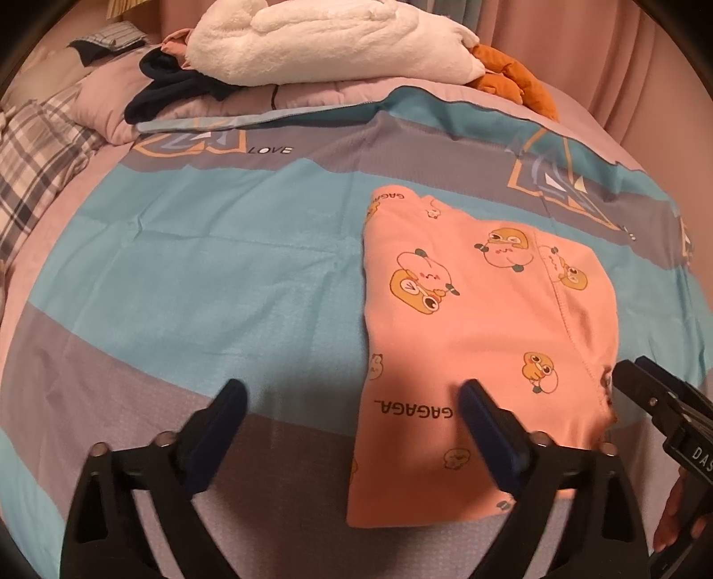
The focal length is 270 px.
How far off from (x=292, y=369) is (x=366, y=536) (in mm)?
107

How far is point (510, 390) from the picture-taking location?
120mm

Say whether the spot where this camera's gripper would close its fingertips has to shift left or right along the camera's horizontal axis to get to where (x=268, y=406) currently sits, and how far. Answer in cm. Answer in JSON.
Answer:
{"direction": "left", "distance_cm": 5.0}

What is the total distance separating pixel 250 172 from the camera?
0.268 meters

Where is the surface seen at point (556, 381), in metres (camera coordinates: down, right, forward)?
(0.043, 0.113, 0.121)

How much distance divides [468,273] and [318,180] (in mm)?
175

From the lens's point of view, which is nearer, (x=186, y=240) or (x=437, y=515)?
(x=437, y=515)

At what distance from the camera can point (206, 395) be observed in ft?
0.471

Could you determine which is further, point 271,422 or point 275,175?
point 275,175

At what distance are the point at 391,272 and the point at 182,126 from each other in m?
0.474

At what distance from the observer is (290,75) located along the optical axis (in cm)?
29.2

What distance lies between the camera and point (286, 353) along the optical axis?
16.3 centimetres

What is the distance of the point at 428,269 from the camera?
0.166 meters

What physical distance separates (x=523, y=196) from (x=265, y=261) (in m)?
0.309

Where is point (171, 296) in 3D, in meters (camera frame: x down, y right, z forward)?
(-0.007, -0.144, 0.179)

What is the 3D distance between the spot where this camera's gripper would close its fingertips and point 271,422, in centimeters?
5.7

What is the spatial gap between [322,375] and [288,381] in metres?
0.020

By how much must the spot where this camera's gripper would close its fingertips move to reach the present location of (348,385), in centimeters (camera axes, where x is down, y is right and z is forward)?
(1.2, -0.4, 2.5)

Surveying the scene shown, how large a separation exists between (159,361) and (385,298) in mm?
156

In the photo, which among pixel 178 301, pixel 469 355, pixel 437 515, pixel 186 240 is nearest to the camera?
pixel 437 515

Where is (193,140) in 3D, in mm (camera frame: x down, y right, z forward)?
(-266, -262, 324)

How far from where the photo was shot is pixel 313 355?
6.46 inches

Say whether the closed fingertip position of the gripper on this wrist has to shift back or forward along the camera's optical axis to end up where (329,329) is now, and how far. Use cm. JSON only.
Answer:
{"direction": "forward", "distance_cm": 4.4}

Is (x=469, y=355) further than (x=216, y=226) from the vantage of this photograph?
No

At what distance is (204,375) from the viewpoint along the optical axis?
0.150m

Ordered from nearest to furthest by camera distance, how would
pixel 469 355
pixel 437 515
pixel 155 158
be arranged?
pixel 437 515 < pixel 469 355 < pixel 155 158

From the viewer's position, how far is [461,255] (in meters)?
0.180
